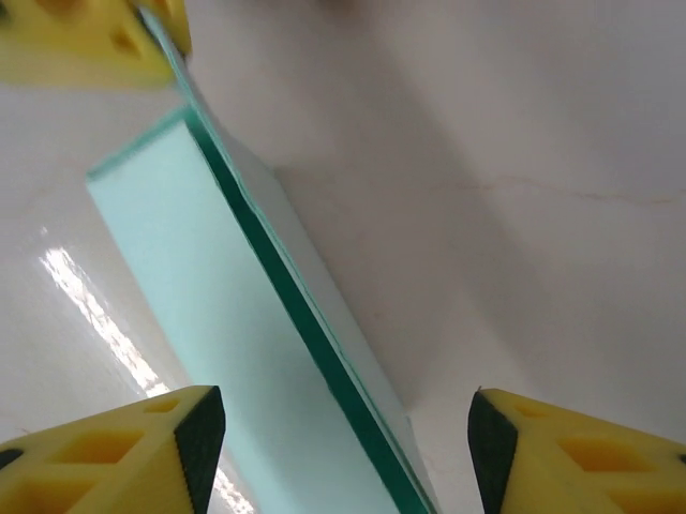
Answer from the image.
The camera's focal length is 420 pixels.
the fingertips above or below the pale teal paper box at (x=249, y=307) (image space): below
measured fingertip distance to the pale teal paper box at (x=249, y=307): 0.045 m
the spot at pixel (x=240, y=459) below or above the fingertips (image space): below
